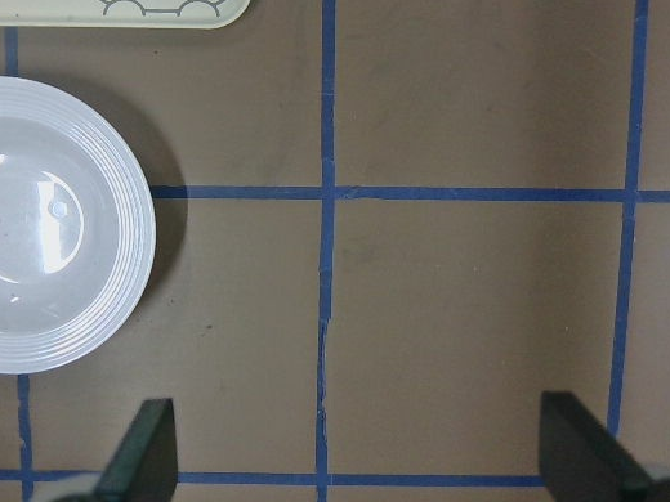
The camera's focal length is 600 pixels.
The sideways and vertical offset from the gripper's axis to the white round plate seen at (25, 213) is 23.5 centimetres to the left and 1.4 centimetres up.
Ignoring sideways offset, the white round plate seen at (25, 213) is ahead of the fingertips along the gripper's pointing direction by 30.7 centimetres.
